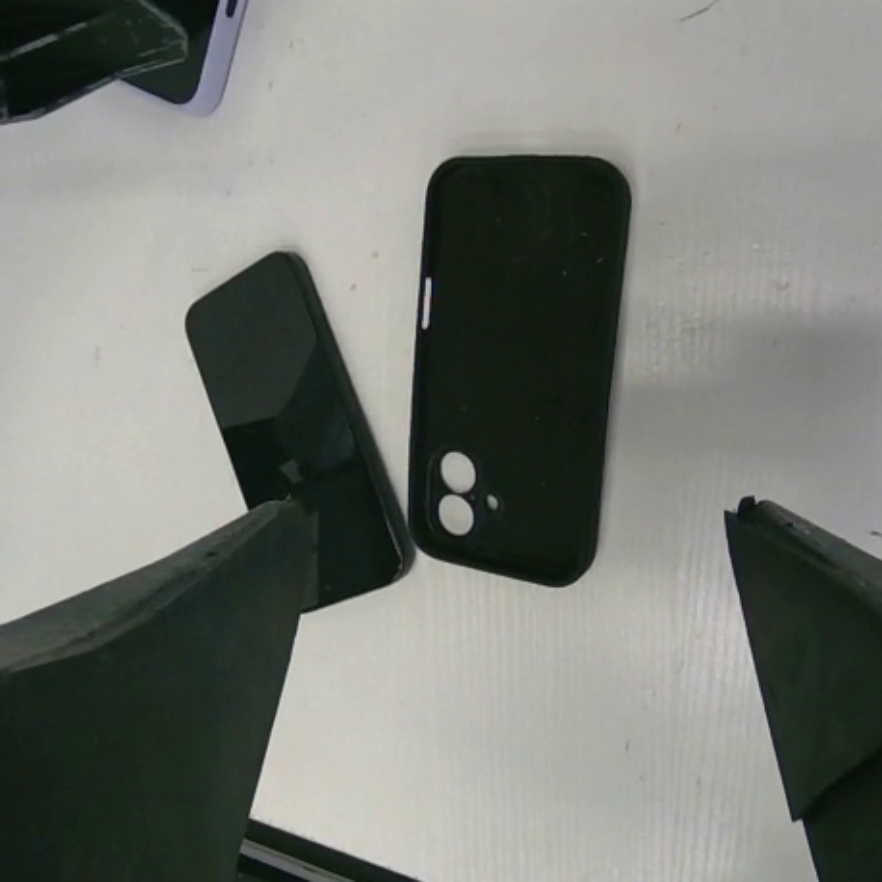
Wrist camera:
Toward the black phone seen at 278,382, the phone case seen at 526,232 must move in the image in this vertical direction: down.
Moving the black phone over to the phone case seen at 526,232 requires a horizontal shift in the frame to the right.
